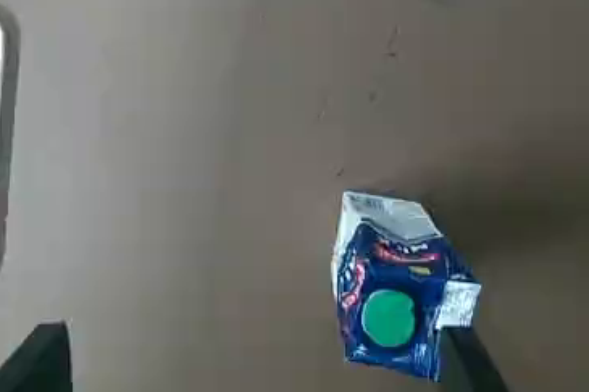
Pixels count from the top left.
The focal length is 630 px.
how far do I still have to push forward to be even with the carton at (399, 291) 0.218m
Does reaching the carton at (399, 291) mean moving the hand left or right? right
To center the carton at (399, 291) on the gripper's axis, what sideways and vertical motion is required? 0.072m right; 0.079m down
